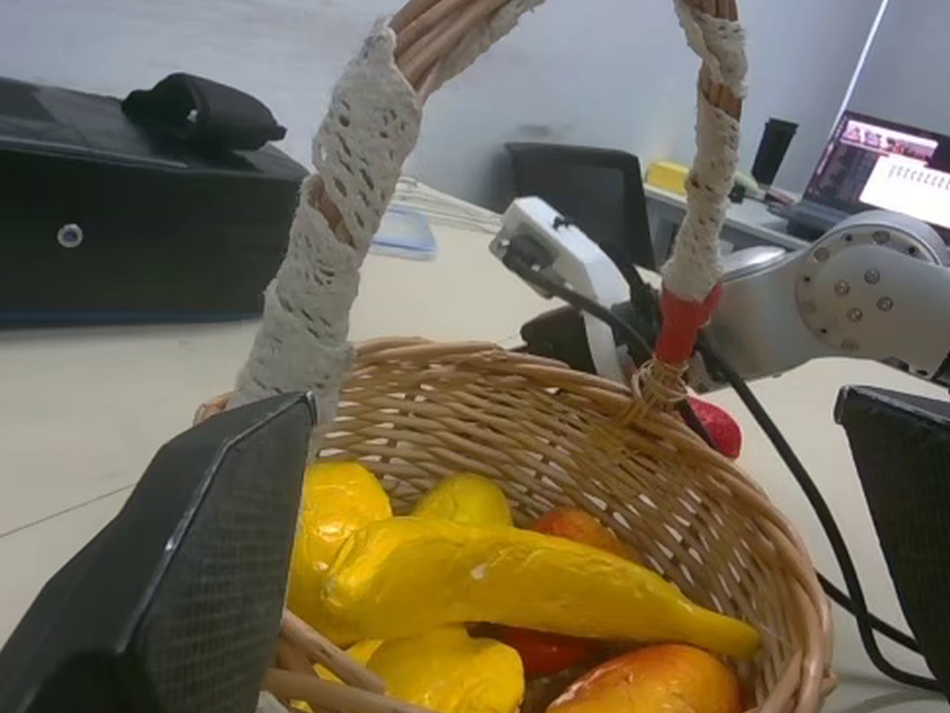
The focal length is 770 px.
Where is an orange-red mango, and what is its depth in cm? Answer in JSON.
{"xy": [637, 690], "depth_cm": 21.2}
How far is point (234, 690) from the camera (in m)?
0.072
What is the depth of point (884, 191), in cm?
165.7
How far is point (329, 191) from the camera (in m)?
0.135
